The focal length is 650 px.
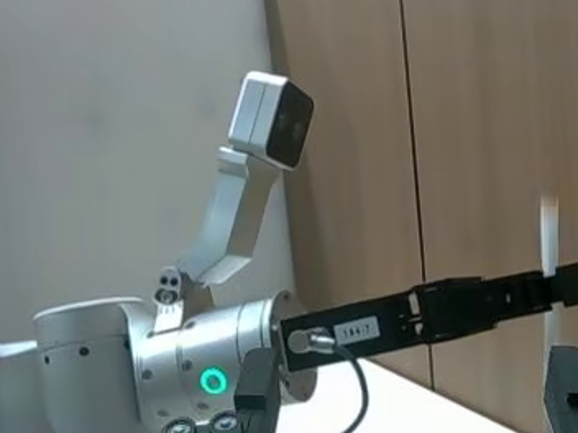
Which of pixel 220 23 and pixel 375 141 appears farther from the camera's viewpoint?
pixel 220 23

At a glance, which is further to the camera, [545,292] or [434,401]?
[434,401]

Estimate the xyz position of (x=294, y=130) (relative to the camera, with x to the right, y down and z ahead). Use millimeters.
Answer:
(4, -44, 338)

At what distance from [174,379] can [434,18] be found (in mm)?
419

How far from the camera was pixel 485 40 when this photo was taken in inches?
20.71

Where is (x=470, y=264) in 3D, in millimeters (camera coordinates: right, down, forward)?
(171, 46, 591)

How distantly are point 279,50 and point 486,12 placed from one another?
451 millimetres

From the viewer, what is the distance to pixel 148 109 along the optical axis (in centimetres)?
91.8

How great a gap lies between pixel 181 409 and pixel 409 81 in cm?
42.9

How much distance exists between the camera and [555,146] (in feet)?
1.539

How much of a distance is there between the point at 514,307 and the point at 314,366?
3.81 inches

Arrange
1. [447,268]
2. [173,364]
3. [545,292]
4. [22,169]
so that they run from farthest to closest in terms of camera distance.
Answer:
[22,169] > [447,268] > [173,364] > [545,292]

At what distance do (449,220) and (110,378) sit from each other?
0.380 meters

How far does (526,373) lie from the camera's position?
21.29 inches

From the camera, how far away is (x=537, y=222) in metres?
0.500

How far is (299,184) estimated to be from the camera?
0.949 m

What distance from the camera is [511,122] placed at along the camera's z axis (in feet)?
1.680

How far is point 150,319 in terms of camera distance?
0.345 metres

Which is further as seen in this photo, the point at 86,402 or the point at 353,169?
the point at 353,169

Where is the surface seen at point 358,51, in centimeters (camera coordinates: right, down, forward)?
(8.0, -18.6, 72.7)

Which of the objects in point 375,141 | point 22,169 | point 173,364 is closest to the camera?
point 173,364

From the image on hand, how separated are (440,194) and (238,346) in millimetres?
364

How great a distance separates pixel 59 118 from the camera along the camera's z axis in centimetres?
87.3
